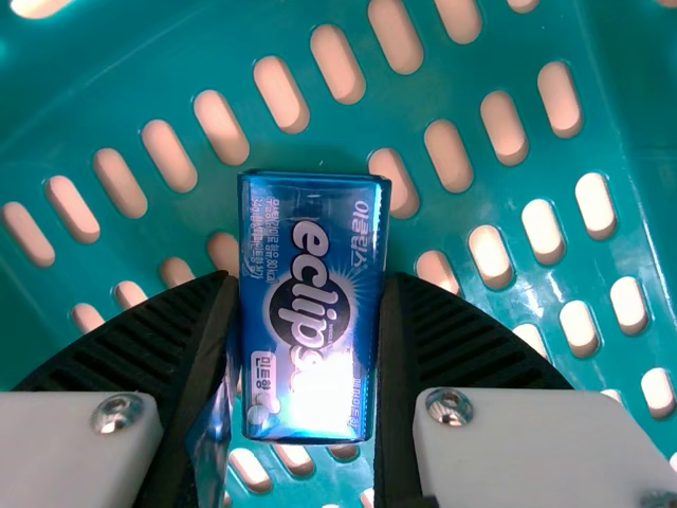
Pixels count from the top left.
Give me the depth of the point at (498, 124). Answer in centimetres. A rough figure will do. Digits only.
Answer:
12
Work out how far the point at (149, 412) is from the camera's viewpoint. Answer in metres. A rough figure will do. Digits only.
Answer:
0.07
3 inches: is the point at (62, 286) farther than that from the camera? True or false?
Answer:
True
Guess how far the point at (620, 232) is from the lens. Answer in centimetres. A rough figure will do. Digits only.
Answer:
13
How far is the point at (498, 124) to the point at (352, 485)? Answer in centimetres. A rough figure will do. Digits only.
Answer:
14
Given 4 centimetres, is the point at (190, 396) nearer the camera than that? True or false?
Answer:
False
